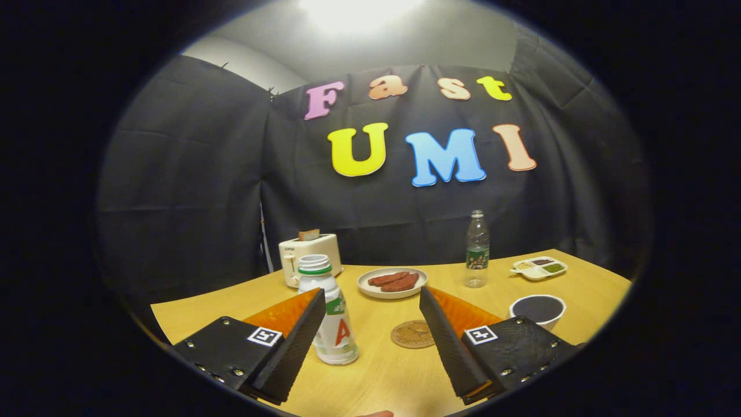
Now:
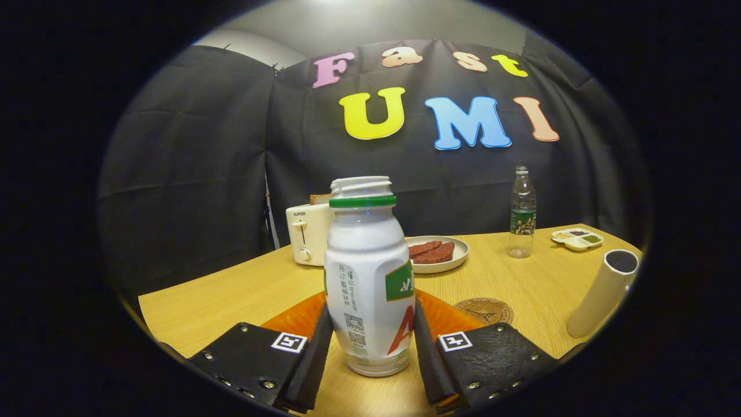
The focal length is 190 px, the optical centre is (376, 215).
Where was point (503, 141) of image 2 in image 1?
[477, 175]
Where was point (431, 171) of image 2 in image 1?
[408, 205]
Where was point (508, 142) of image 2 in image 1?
[482, 175]
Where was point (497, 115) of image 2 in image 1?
[474, 148]
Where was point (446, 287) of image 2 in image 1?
[401, 310]
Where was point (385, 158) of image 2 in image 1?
[367, 194]
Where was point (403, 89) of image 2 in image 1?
[386, 124]
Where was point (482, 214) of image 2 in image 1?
[455, 243]
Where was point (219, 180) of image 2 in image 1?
[219, 207]
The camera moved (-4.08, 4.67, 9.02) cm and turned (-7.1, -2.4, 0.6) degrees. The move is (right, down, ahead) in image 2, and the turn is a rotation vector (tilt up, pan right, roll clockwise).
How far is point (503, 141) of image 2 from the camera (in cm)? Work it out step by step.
Same point in image 1: (477, 175)
Lens distortion: too large to triangulate
Depth by eye ≈ 57.5 cm
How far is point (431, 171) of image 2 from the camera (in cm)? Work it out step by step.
Same point in image 1: (408, 205)
Lens distortion: too large to triangulate
Depth by eye ≈ 66.1 cm
